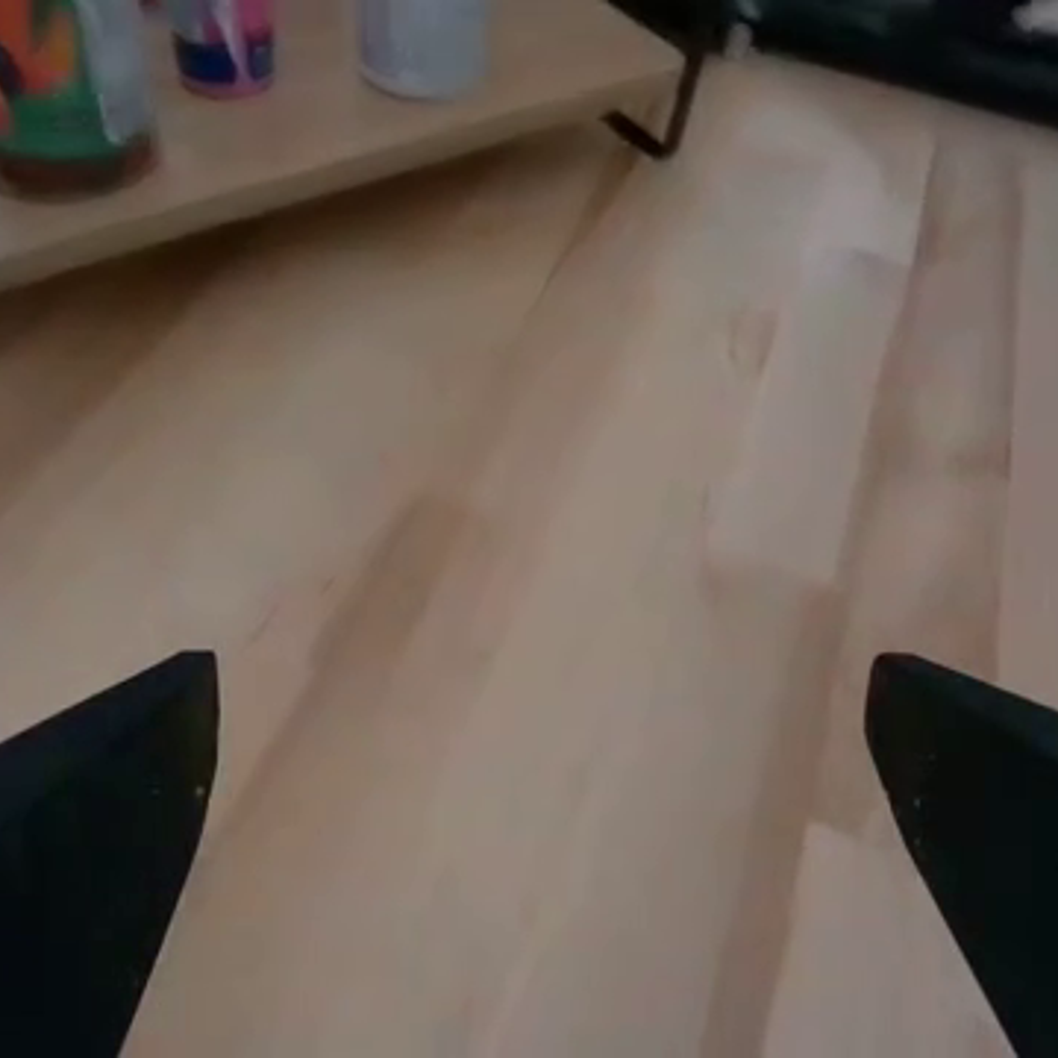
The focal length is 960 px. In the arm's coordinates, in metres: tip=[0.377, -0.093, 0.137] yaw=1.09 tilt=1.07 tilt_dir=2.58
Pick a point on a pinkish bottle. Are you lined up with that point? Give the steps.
Pinkish bottle: at (221, 48)
Spot straight below the gripper: (436, 1030)
Offset right in the picture ≈ -0.095 m
Offset up in the picture ≈ 0.305 m
Picture right, in the arm's axes = (cos(yaw), sin(yaw)) = (cos(1.09), sin(1.09)) = (0.462, 0.887)
Picture up, in the arm's axes = (-sin(yaw), cos(yaw)) = (-0.887, 0.462)
Move = offset right × picture right + offset up × picture up = -0.095 × (0.462, 0.887) + 0.305 × (-0.887, 0.462) = (-0.314, 0.057) m
Target = tip + move = (0.377, -0.093) + (-0.314, 0.057) = (0.063, -0.036) m
Length of the move = √((-0.314)² + 0.057²) = 0.319 m
Lined up (within 0.02 m)? 0.319 ≥ 0.02, so no
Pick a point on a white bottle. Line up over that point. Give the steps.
White bottle: at (430, 54)
Spot straight below the gripper: (436, 1030)
Offset right in the picture ≈ -0.018 m
Offset up in the picture ≈ 0.318 m
Picture right, in the arm's axes = (cos(yaw), sin(yaw)) = (cos(1.09), sin(1.09)) = (0.462, 0.887)
Picture up, in the arm's axes = (-sin(yaw), cos(yaw)) = (-0.887, 0.462)
Move = offset right × picture right + offset up × picture up = -0.018 × (0.462, 0.887) + 0.318 × (-0.887, 0.462) = (-0.290, 0.131) m
Target = tip + move = (0.377, -0.093) + (-0.290, 0.131) = (0.087, 0.038) m
Length of the move = √((-0.290)² + 0.131²) = 0.318 m
Lined up to begin with (within 0.02 m)? 0.318 ≥ 0.02, so no
